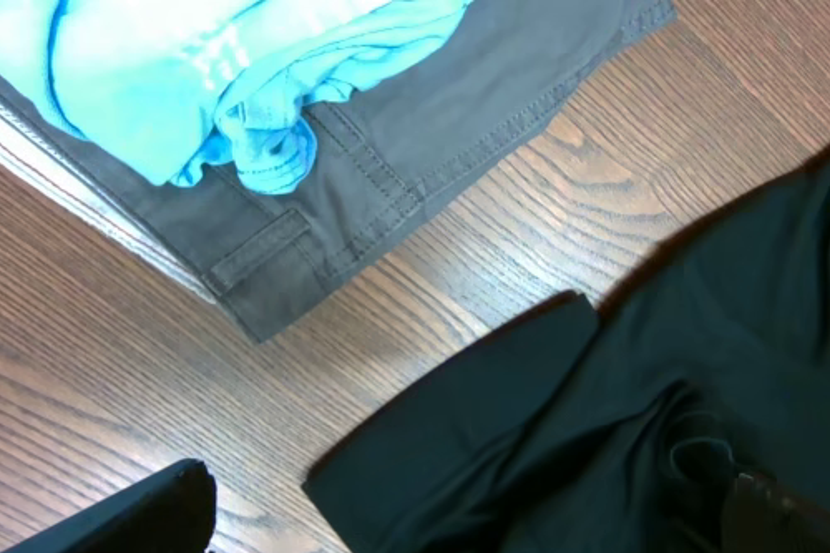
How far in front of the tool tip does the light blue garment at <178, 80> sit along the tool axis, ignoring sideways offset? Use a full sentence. Along where the gripper points, the separation between its tips and the light blue garment at <178, 80> is 145 millimeters.
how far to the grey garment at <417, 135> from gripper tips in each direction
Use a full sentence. In gripper coordinates, the offset from the fingertips to the grey garment at <417, 135> is 24 millimeters to the left, 33 millimeters up and 173 millimeters forward.
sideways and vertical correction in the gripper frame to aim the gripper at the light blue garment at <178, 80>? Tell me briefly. Shift 110 millimeters to the left and 58 millimeters up.
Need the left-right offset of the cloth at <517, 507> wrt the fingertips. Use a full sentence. Measured left/right from the fingertips, the cloth at <517, 507> sits 25 millimeters to the right.
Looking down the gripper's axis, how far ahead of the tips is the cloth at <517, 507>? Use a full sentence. Ignoring sideways offset, the cloth at <517, 507> is ahead of the fingertips along the approach axis by 156 millimeters.
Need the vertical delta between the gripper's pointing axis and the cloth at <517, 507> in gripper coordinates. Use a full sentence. In the end effector frame, the vertical misalignment between the approach axis and the cloth at <517, 507> is 171 millimeters down.
